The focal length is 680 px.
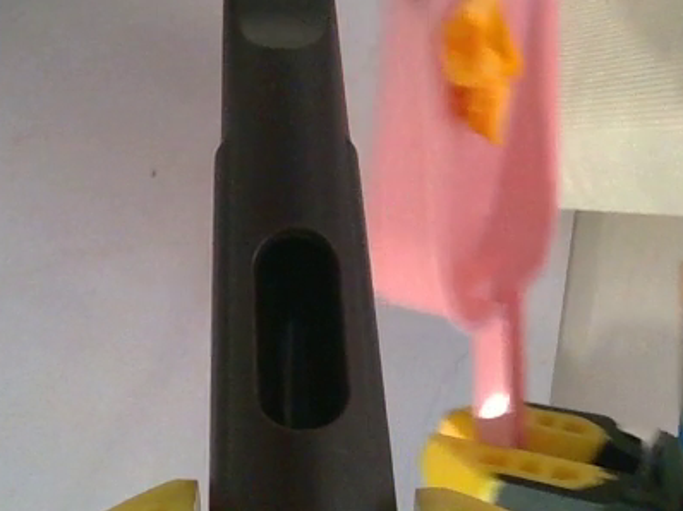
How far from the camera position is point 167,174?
28.8cm

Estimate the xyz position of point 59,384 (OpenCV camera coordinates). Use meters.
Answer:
(-0.105, 0.048, 0.245)

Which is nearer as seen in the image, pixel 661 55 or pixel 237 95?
pixel 237 95

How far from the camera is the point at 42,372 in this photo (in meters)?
0.24

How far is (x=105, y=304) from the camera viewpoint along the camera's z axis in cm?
26.2

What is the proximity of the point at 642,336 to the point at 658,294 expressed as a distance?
2.15 inches

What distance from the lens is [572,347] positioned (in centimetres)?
84.4

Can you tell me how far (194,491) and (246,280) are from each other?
2.9 centimetres

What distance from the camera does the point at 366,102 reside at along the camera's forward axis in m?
0.42

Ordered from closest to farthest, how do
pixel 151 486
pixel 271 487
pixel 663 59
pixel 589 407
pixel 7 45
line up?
1. pixel 271 487
2. pixel 7 45
3. pixel 151 486
4. pixel 663 59
5. pixel 589 407

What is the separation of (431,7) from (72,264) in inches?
6.15

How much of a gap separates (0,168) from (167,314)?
0.09 meters

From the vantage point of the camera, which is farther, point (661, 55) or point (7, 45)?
point (661, 55)

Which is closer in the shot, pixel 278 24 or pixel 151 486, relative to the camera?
pixel 278 24

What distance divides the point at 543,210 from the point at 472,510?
19.1 centimetres

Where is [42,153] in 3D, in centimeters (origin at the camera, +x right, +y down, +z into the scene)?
(-10.8, -3.7, 23.8)

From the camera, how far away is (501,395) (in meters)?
0.25

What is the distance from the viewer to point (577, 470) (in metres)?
0.24

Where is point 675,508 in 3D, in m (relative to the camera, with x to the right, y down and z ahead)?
(0.110, 0.084, 0.225)

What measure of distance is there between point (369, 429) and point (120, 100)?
0.22 m

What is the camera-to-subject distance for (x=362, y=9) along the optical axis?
41.7 cm

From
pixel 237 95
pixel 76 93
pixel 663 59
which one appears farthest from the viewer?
pixel 663 59

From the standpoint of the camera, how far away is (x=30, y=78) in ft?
0.77
